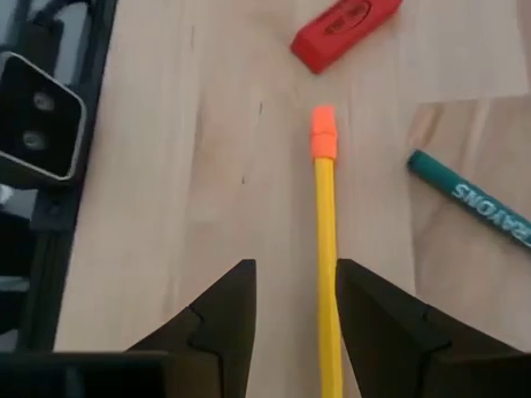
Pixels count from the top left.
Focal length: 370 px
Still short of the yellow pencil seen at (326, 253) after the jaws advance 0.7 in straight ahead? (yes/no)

yes

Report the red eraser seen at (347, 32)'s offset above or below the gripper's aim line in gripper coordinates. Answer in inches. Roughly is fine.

3 up

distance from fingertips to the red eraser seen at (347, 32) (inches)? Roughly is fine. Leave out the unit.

5

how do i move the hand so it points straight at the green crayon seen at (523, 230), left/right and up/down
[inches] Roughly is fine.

3 right; 0 up

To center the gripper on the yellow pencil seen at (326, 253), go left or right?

right

